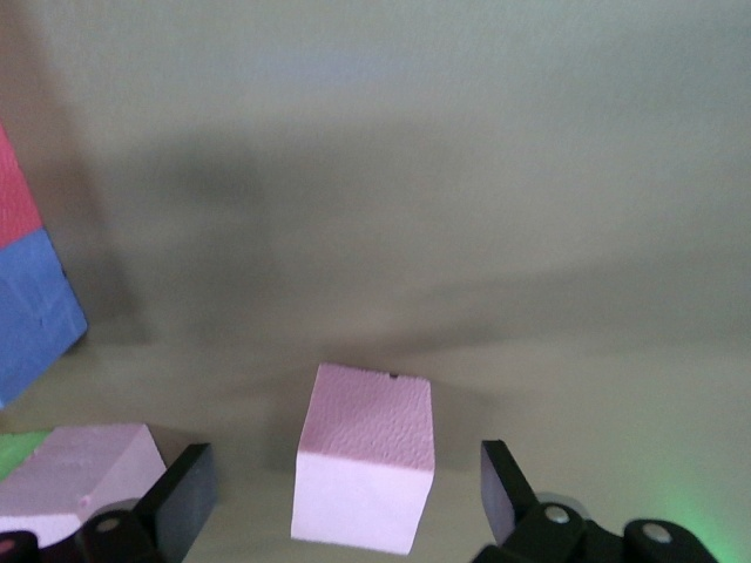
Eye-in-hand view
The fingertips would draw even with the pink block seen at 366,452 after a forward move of 3.1 cm.
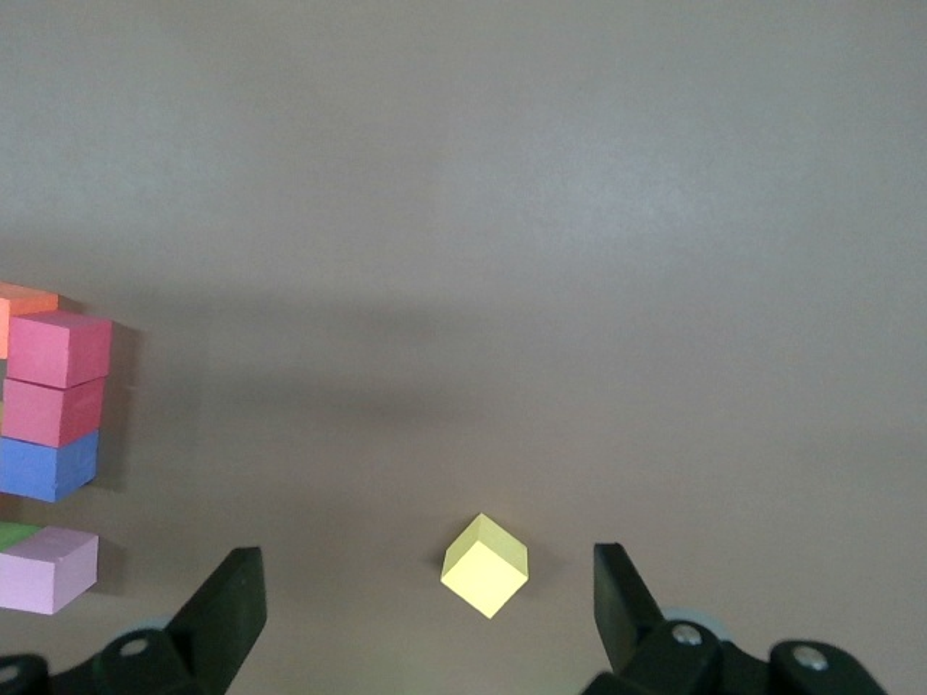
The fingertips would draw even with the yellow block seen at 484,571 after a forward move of 35.8 cm.
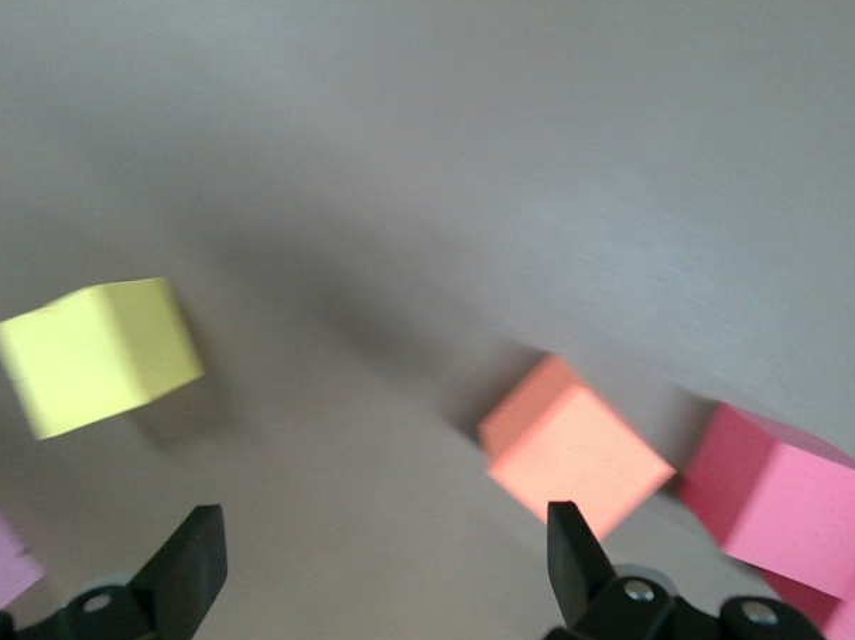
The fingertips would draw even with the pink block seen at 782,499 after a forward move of 7.2 cm.
